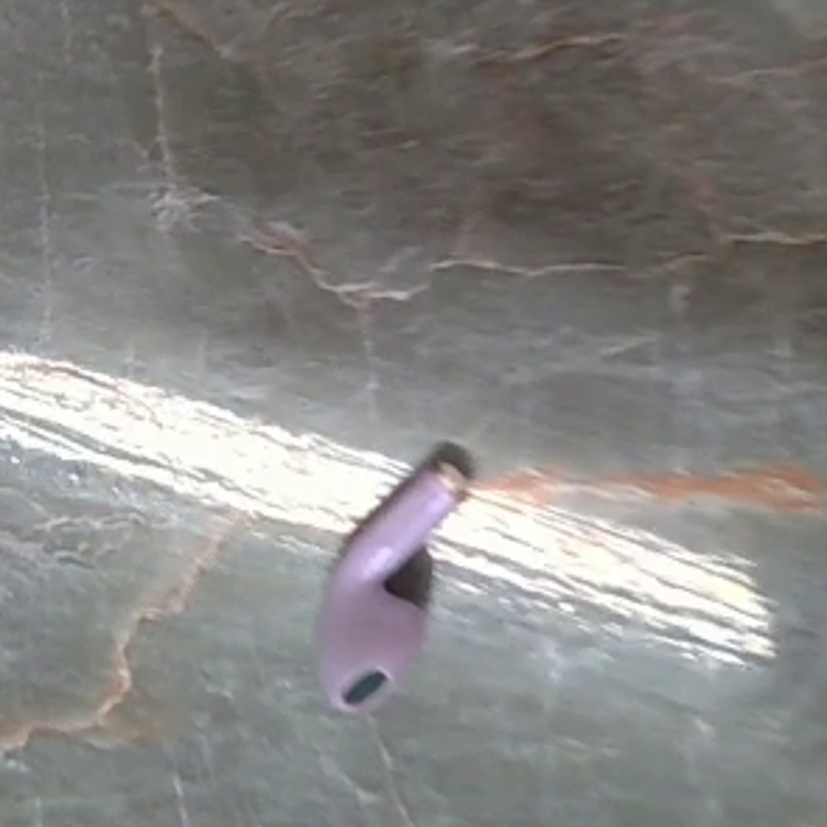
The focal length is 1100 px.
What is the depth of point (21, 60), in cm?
13.5
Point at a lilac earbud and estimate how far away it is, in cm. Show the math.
Position in the image: (377, 595)
Edge pixels: (347, 709), (419, 467)
Size in pixels = √((419 − 347)² + (709 − 467)²) = 252 px
Physical size ≈ 3.1 cm
Distance from the camera = focal length × physical size / size in pixels = 1100 × 3.1 / 252 = 13.5 cm
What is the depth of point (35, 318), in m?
0.14
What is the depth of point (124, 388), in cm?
14.4
